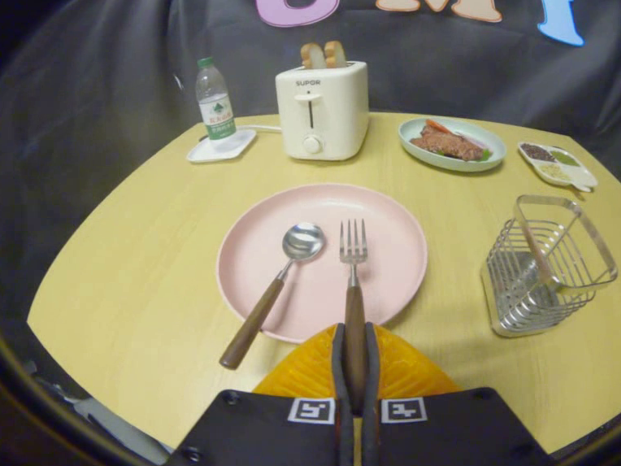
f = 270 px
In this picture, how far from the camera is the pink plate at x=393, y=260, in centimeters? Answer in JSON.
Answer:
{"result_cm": 25.3}
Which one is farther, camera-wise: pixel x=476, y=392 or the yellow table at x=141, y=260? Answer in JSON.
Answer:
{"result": "yellow table at x=141, y=260"}
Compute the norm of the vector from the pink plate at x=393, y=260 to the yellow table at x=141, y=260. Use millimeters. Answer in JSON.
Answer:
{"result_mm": 323}
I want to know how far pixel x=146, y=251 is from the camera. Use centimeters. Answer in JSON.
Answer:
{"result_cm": 32.5}
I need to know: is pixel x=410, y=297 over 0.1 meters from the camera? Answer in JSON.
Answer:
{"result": true}
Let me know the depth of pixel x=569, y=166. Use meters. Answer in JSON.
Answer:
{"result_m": 0.323}
